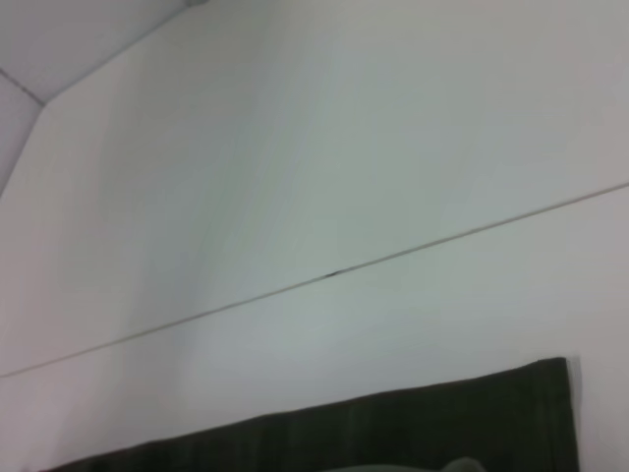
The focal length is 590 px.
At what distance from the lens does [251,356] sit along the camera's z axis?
46.3cm

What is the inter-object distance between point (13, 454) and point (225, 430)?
0.29 meters

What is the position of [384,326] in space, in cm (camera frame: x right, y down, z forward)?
(4.3, 6.0, 40.2)

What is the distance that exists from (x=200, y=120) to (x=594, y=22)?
1.513ft

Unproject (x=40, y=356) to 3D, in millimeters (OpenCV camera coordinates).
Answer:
(-307, 130, 661)

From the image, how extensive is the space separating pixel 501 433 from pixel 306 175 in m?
0.30

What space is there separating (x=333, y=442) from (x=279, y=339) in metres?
0.10

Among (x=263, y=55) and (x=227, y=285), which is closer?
(x=227, y=285)

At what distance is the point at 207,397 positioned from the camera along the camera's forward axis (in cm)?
46.5

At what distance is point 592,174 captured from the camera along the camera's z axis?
1.224 ft

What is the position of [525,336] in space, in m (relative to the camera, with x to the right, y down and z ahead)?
(0.116, 0.056, 0.340)

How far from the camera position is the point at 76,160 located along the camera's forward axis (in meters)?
0.92

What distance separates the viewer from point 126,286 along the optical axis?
631mm

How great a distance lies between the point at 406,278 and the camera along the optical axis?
41.4cm

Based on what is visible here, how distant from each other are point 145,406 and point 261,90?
1.216 feet

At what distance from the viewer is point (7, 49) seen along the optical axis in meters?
1.07

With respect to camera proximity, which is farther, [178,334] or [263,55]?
[263,55]

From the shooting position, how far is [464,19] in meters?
0.54

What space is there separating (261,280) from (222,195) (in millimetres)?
147

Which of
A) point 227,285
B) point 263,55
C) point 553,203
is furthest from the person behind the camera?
point 263,55

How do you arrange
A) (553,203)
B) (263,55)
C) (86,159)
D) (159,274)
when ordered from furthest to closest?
1. (86,159)
2. (263,55)
3. (159,274)
4. (553,203)

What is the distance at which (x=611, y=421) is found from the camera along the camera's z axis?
0.29 metres

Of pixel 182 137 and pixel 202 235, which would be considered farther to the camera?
pixel 182 137
